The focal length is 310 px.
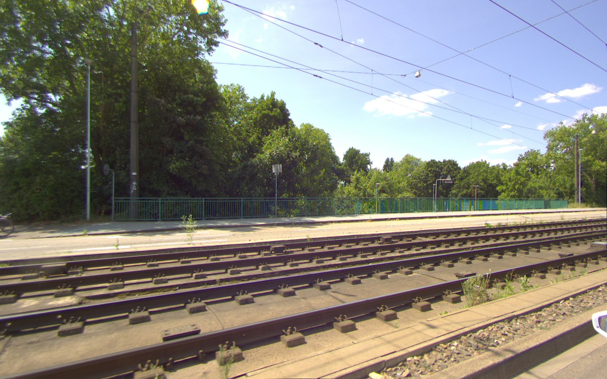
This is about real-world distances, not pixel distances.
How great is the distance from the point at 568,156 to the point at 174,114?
207 feet

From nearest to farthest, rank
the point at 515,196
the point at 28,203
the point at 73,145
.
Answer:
1. the point at 28,203
2. the point at 73,145
3. the point at 515,196

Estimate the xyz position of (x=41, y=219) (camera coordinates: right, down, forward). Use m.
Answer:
(-14.75, 1.52, 17.36)

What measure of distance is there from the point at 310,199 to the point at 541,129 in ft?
173

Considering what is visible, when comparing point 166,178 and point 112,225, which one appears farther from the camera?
point 166,178

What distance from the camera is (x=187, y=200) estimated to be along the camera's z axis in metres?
19.2

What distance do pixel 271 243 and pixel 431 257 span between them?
3.87 meters

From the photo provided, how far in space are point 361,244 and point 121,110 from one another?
19629 mm

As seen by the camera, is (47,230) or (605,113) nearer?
(47,230)

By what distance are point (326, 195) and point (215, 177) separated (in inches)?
349

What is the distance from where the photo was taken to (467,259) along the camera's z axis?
7134mm

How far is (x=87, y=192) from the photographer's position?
703 inches

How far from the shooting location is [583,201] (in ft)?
164

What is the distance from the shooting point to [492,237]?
1092 centimetres

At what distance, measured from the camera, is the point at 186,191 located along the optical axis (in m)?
20.9

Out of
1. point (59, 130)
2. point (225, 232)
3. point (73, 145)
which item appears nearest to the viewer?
point (225, 232)

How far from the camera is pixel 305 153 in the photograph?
2325cm

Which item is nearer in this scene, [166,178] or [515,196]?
[166,178]

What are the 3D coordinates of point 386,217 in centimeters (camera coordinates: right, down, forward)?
(562, 173, 2179)

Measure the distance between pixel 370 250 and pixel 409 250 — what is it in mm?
1085

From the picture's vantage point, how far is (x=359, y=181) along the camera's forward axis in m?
56.9

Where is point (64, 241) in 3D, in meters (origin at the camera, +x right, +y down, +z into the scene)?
(-7.95, 1.57, 10.25)

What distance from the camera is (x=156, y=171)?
20624mm
